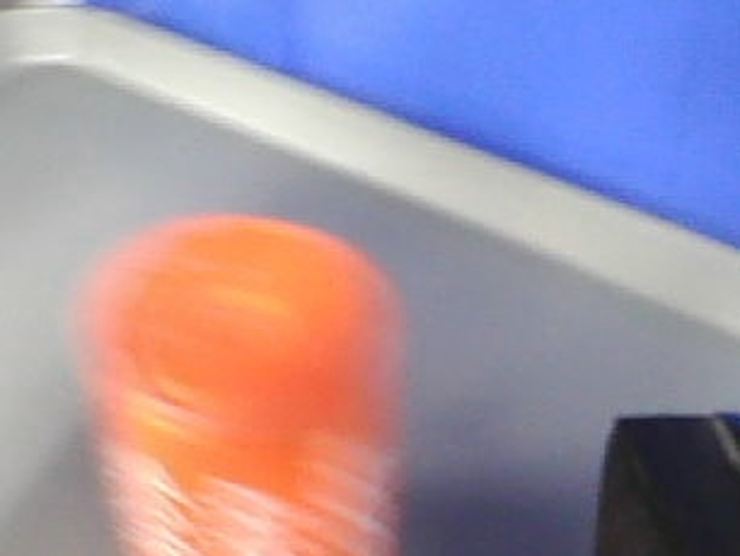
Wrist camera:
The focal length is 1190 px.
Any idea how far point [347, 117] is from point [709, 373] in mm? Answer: Somewhere around 114 millimeters.
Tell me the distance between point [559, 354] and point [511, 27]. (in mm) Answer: Close to 78 millimeters.
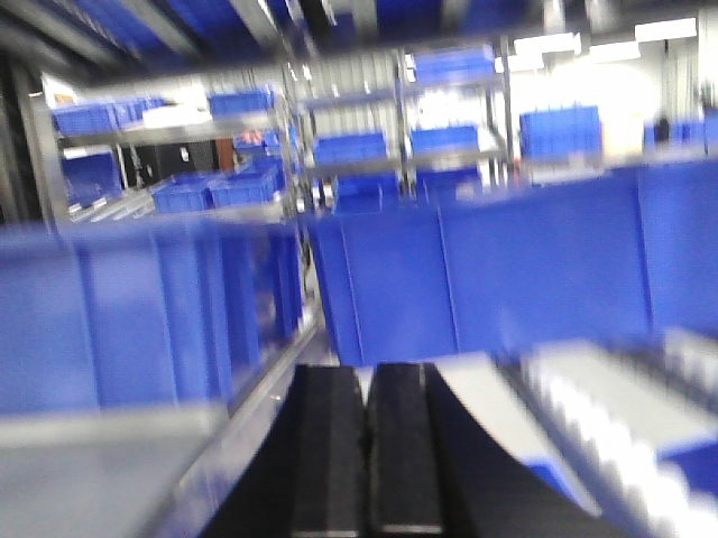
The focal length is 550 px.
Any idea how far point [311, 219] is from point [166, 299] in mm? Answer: Somewhere around 169 millimeters.
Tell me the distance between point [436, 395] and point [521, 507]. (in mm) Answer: Close to 34 millimeters.
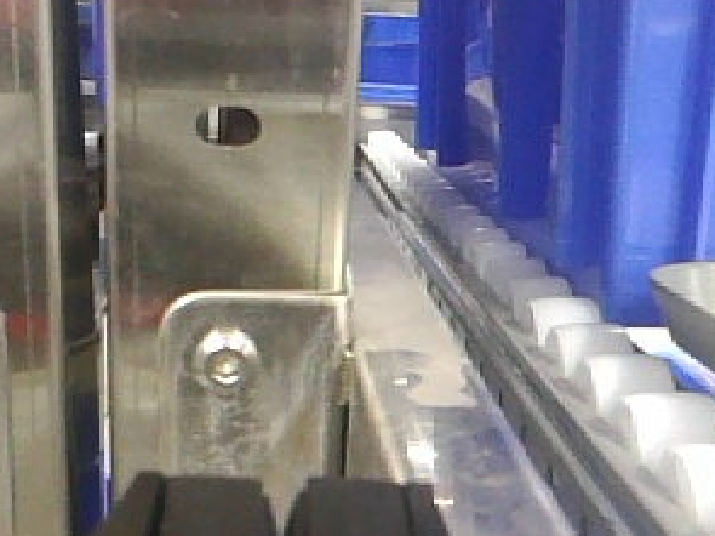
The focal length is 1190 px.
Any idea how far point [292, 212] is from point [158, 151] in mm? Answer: Somewhere around 27 millimeters.
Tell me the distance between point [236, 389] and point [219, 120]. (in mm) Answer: Close to 54 millimeters.
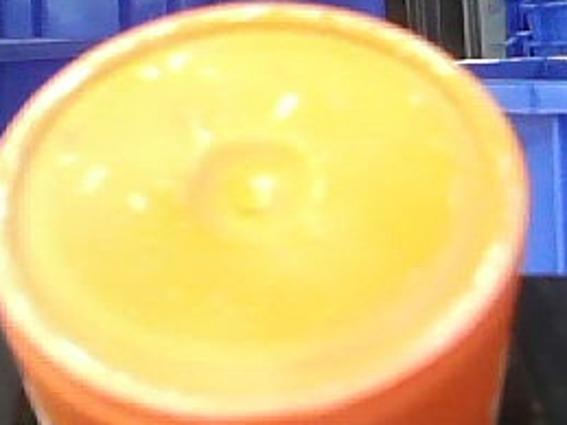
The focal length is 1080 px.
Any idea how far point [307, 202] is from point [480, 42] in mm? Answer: Somewhere around 1023 millimeters.
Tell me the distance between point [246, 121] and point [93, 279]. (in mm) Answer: Close to 18 millimeters.
